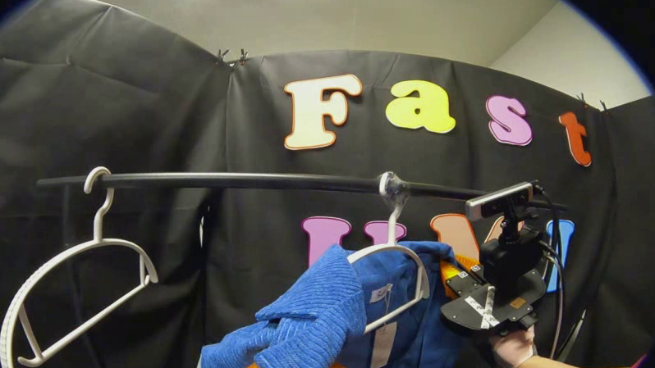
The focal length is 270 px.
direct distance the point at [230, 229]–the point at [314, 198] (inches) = 12.1
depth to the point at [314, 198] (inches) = 31.9
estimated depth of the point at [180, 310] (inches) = 24.9
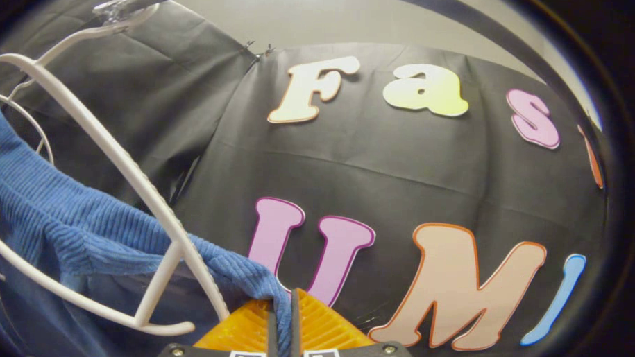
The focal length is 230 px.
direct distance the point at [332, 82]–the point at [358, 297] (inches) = 26.9
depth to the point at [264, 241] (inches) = 20.4
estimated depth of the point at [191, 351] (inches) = 1.9
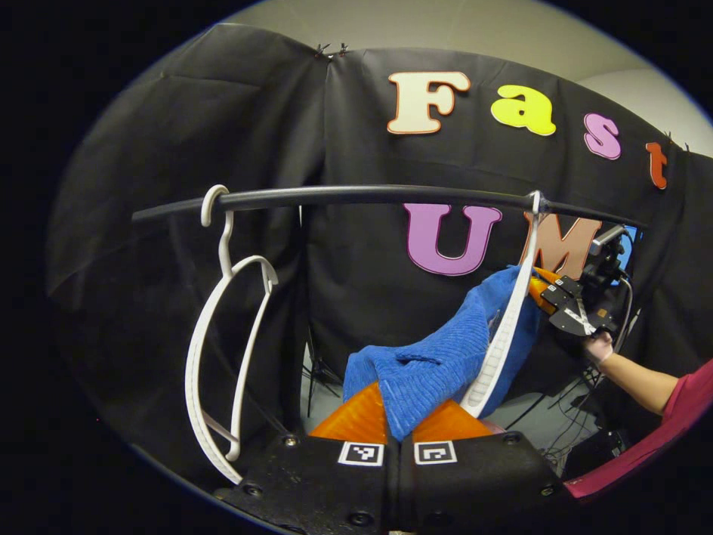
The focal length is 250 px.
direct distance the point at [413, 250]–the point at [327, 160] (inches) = 18.2
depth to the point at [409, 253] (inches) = 31.7
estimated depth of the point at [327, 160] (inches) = 29.6
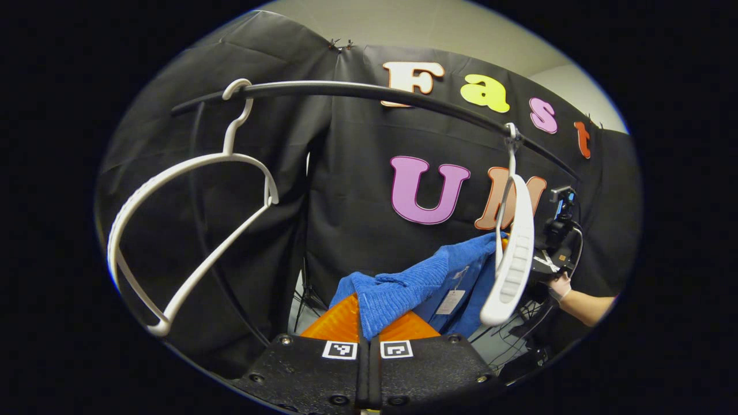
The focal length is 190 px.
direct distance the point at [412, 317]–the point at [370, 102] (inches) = 32.3
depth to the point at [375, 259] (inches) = 34.0
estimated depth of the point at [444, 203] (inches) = 28.4
